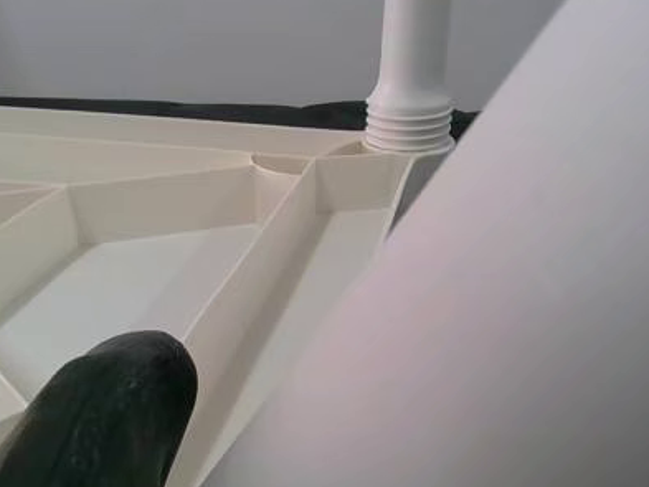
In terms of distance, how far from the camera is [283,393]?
0.07m

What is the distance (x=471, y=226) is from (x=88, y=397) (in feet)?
0.14

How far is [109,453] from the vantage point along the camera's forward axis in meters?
0.06

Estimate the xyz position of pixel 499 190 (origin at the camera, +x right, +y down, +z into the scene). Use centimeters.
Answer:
(1.6, -0.5, 6.3)

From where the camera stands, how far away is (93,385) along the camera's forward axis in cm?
7.2

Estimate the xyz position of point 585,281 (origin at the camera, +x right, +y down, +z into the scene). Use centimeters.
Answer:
(2.2, 0.3, 5.8)

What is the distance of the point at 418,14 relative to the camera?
36.7 cm

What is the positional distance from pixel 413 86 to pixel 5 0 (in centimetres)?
40.5

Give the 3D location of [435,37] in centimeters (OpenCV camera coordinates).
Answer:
(5.9, -11.1, 37.4)

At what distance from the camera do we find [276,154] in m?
0.35

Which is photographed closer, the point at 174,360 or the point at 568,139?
the point at 568,139

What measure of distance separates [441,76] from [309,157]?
0.311ft

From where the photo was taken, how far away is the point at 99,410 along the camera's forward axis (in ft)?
0.22

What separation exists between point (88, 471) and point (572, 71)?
0.187 ft

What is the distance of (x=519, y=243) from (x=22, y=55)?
0.63 metres

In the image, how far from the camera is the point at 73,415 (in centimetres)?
6.7

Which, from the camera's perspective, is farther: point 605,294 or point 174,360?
point 174,360

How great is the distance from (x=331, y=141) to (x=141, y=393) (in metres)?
0.29

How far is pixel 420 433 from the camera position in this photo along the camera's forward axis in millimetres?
65

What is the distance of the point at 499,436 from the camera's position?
0.200 ft

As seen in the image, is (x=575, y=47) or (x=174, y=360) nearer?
(x=575, y=47)
